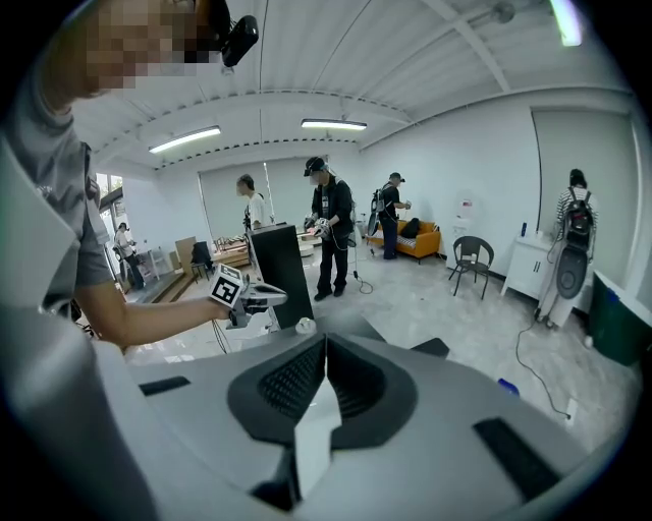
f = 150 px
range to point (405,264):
255.7 cm
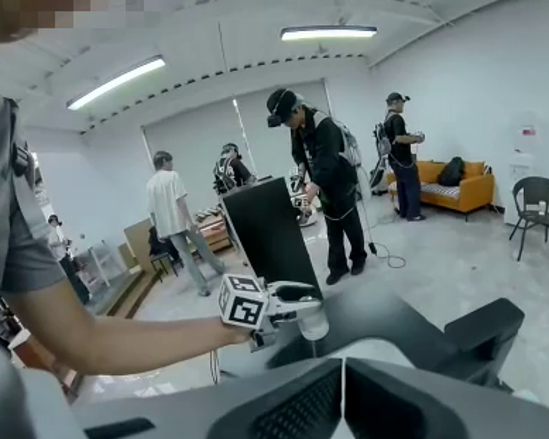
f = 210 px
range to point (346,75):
364.5 cm
